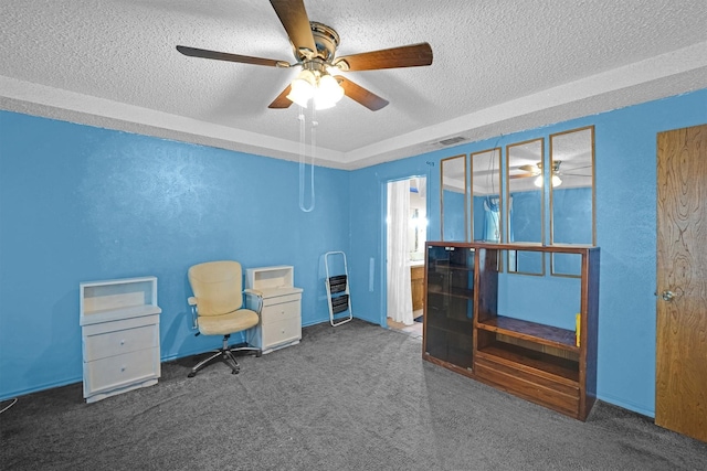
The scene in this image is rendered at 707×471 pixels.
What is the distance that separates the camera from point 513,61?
6.77 feet

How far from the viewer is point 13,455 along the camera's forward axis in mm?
1892

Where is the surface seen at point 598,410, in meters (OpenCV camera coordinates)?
(1.90, 1.37, 2.39)

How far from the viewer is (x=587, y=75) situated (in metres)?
2.25

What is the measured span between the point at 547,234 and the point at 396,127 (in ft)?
6.09

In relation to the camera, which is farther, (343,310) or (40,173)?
(343,310)

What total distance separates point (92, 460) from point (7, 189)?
224cm

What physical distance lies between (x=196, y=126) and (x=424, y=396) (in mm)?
3351

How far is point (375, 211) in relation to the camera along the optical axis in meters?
4.59

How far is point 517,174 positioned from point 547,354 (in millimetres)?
1715

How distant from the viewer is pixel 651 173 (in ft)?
7.63

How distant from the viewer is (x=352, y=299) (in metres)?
4.94

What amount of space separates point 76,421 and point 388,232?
12.1 feet

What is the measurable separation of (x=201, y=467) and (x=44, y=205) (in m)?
2.56

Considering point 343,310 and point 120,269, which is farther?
point 343,310

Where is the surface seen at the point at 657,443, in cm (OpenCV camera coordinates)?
(200, 137, 202)

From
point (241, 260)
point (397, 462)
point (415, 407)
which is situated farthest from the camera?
point (241, 260)

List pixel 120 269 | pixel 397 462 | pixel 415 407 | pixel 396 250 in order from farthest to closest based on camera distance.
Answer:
pixel 396 250 > pixel 120 269 > pixel 415 407 > pixel 397 462

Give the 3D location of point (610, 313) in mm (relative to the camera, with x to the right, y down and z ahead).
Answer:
(2101, 642, 2518)

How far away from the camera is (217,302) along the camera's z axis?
333cm

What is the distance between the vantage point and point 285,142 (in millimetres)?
3814

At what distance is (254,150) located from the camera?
376 cm

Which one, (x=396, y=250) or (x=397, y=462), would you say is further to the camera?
(x=396, y=250)
